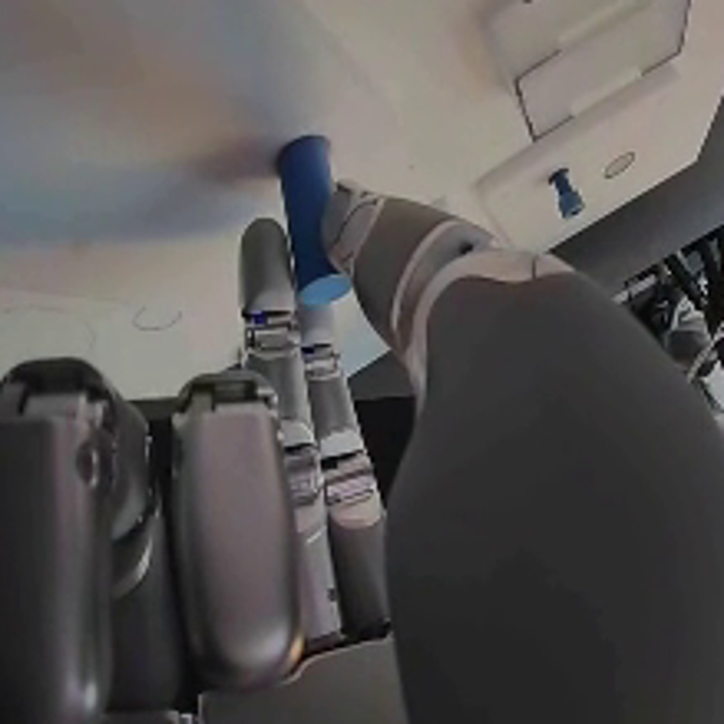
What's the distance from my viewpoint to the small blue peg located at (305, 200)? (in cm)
12.5
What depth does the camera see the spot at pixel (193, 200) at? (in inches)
5.7
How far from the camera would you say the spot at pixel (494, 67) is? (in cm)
13.9
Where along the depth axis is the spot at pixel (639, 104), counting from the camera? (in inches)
6.8
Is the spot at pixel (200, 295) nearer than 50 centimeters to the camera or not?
Yes
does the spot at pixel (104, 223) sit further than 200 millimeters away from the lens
No
